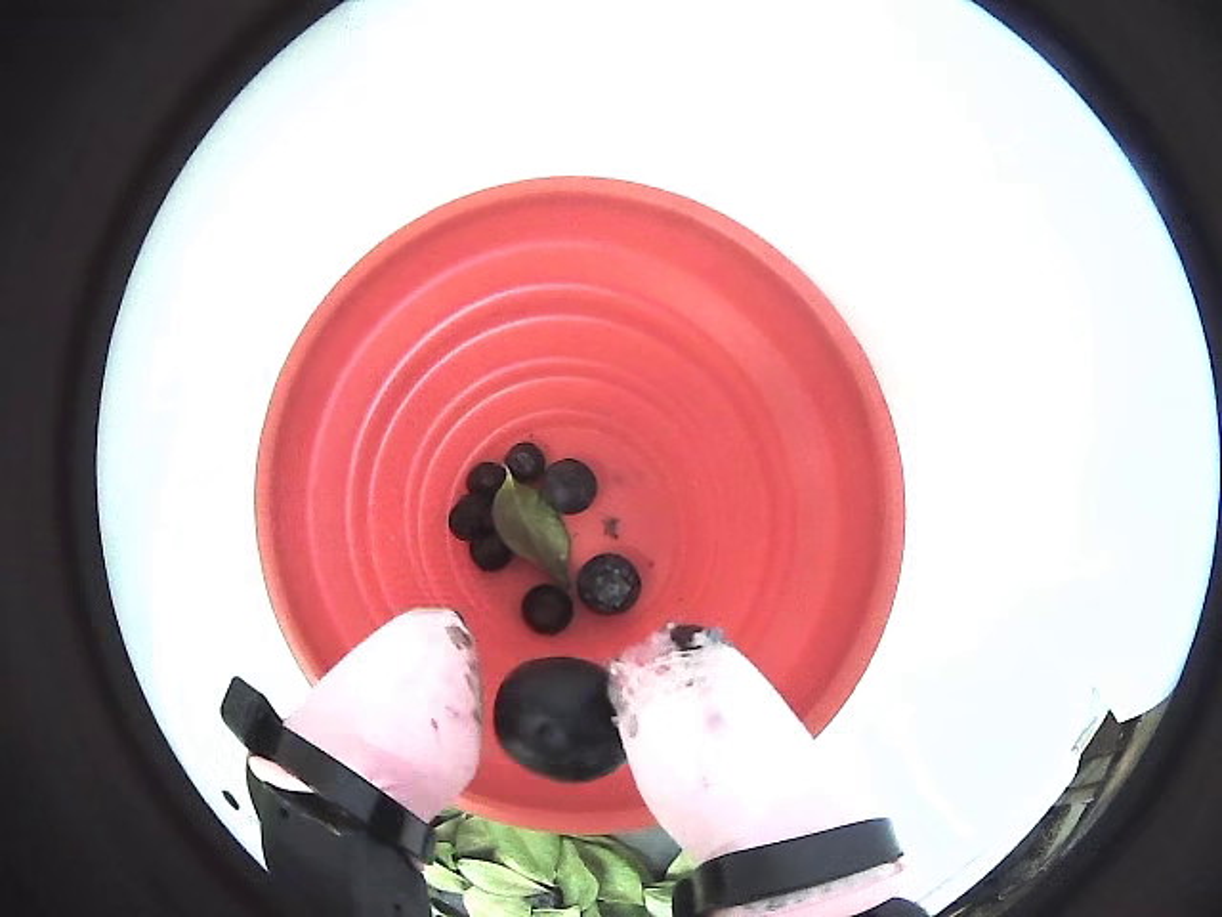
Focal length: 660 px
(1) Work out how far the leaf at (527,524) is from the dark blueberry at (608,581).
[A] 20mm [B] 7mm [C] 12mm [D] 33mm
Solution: [D]
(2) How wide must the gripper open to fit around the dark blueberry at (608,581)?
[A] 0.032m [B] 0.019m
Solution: [B]
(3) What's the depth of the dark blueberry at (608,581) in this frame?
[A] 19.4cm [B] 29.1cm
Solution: [A]
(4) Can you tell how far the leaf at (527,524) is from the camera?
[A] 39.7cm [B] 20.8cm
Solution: [B]
